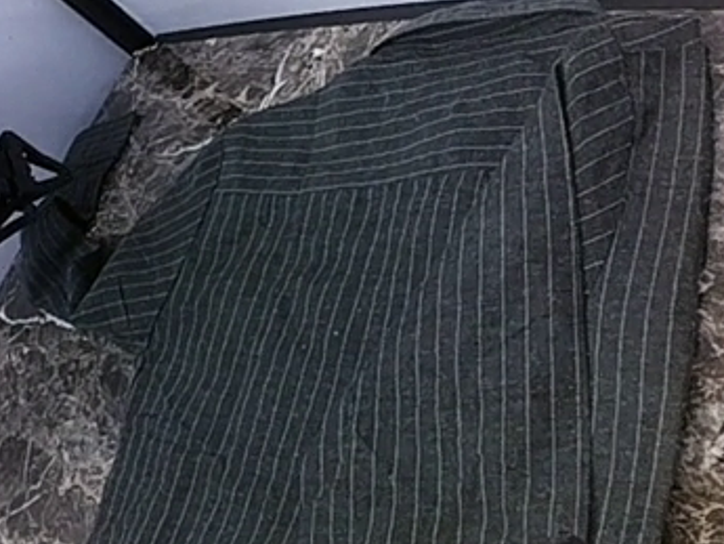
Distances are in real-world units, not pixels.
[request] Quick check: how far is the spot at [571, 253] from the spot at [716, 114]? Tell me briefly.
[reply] Roughly 11.2 centimeters in a straight line.
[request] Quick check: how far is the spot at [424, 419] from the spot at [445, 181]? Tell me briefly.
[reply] Roughly 13.8 centimeters in a straight line.
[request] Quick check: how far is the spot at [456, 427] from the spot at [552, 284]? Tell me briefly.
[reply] Roughly 8.1 centimeters in a straight line.
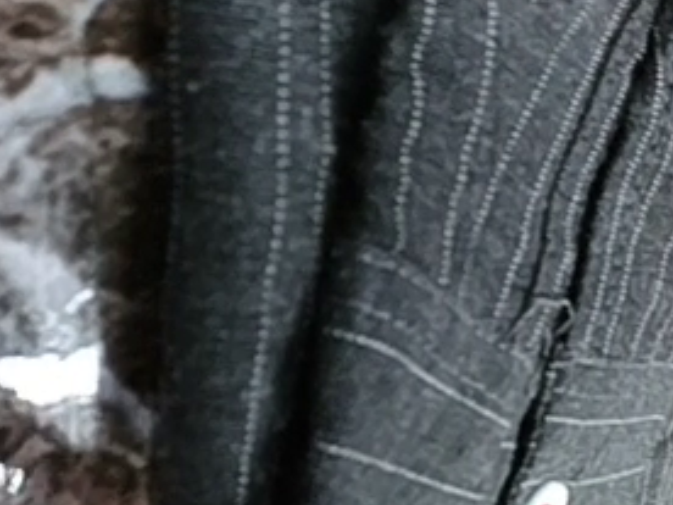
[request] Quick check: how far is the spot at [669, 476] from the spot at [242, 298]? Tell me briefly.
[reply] Roughly 16.4 centimeters in a straight line.
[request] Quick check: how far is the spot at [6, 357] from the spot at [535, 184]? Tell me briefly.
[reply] Roughly 6.8 centimeters in a straight line.
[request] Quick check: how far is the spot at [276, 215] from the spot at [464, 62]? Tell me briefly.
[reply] Roughly 2.8 centimeters in a straight line.
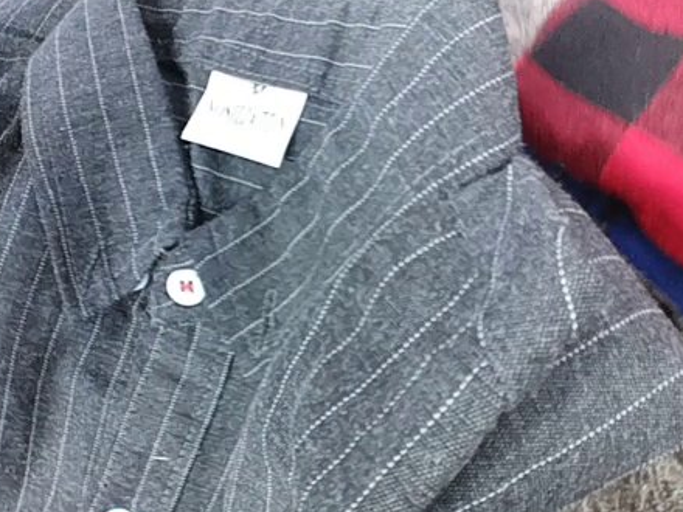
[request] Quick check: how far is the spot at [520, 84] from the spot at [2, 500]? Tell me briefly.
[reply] Roughly 21.3 centimeters in a straight line.
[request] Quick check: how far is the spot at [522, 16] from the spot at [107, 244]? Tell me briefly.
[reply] Roughly 18.6 centimeters in a straight line.
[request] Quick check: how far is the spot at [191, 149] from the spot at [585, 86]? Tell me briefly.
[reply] Roughly 11.8 centimeters in a straight line.
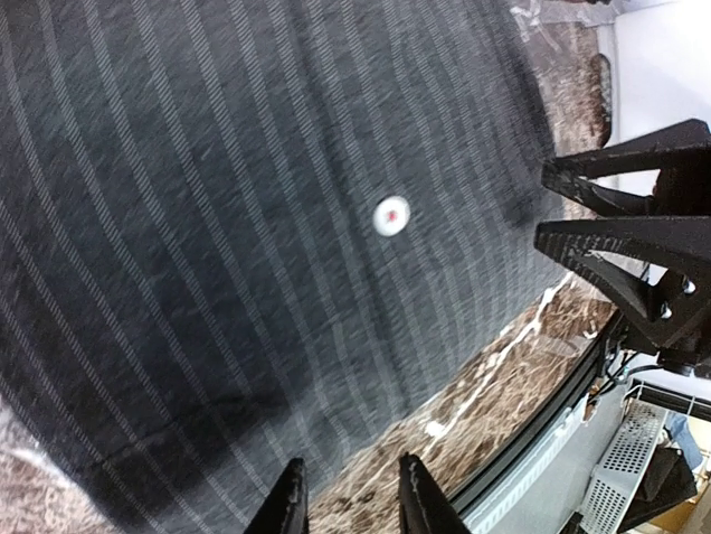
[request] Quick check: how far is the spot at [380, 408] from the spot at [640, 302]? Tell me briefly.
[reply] Roughly 11.6 centimeters in a straight line.
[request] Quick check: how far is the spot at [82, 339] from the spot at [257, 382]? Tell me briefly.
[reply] Roughly 5.1 centimeters in a straight line.
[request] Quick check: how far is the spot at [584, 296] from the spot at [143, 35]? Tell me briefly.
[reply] Roughly 40.3 centimeters in a straight line.
